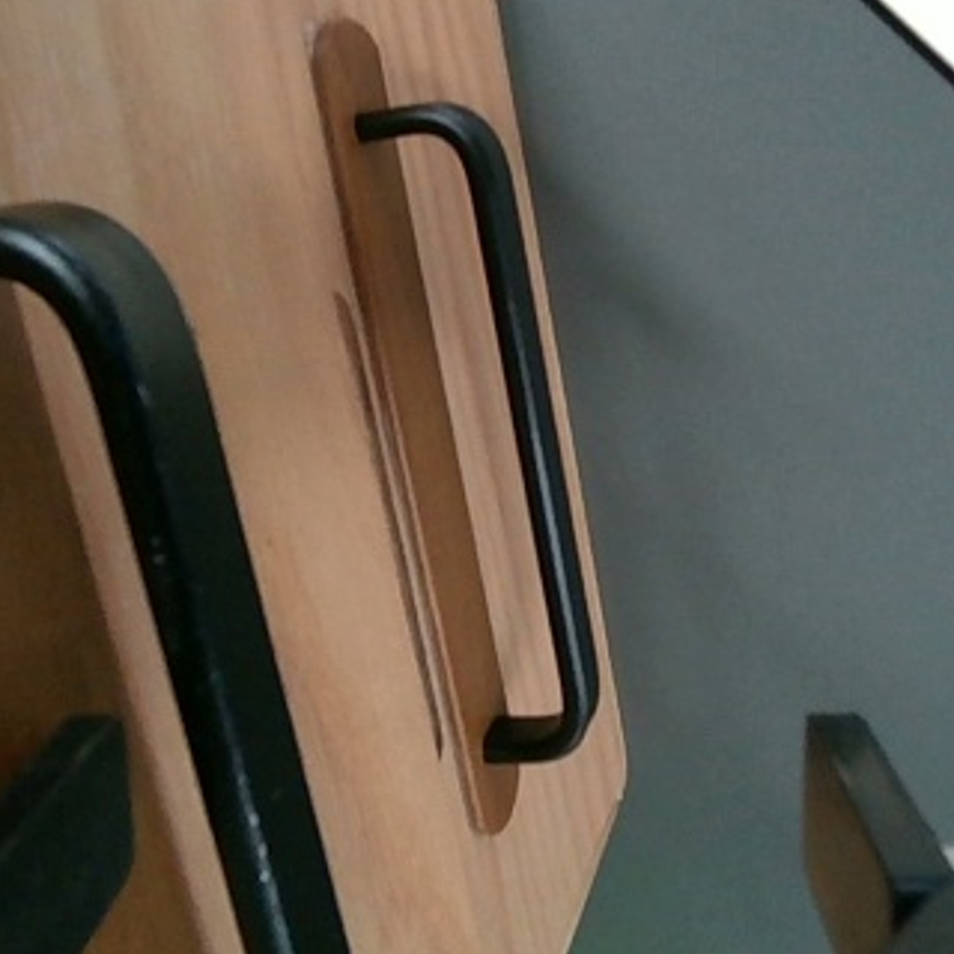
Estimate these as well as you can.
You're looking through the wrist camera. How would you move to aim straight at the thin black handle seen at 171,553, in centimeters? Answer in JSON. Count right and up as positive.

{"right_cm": -3.0, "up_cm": 3.2}

